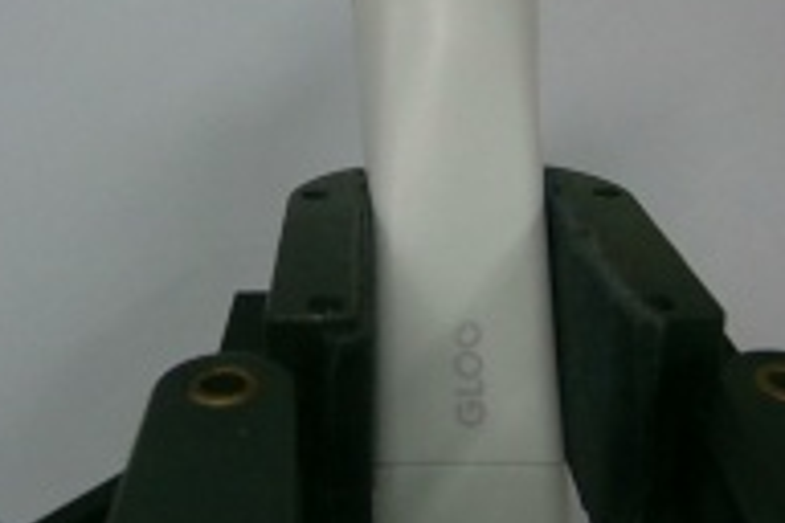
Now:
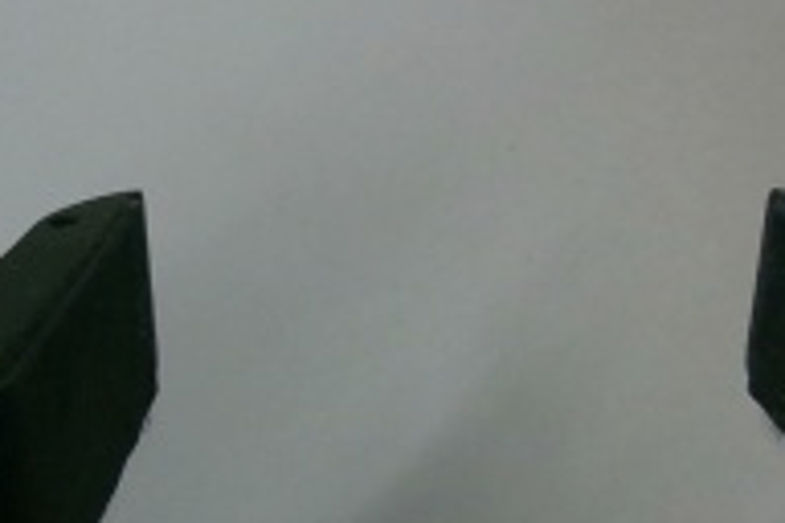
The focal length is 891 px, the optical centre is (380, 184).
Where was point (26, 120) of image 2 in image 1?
[33, 298]
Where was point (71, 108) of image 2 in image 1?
[92, 283]
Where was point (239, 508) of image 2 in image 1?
out of view
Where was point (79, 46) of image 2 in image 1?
[106, 183]
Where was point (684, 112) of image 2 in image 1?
out of view
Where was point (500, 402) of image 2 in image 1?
out of view
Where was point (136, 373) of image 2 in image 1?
on the gripper
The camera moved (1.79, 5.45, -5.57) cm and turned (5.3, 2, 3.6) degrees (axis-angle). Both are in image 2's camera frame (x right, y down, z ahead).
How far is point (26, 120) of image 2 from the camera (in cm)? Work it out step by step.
In image 1: (33, 298)
Lens distortion: small
Corrected for the turn = (33, 298) rotated by (-5.3, -2, -3.6) degrees = (1, 409)
Parallax in y = 409 − 120 = 289 px
Pixels from centre = 409 − 184 = 225 px
Depth = (focal length × move down − pixels from centre × move ahead) / parallax = (891 × 5.45 − 225 × (-5.57)) / 289 = (4855.95 − (-1253.25)) / 289 = 6109.2 / 289 = 21.1 cm
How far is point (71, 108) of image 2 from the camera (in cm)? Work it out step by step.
In image 1: (92, 283)
Lens distortion: small
Corrected for the turn = (92, 283) rotated by (-5.3, -2, -3.6) degrees = (62, 389)
Parallax in y = 389 − 108 = 281 px
Pixels from centre = 389 − 184 = 205 px
Depth = (focal length × move down − pixels from centre × move ahead) / parallax = (891 × 5.45 − 205 × (-5.57)) / 281 = (4855.95 − (-1141.85)) / 281 = 5997.8 / 281 = 21.3 cm
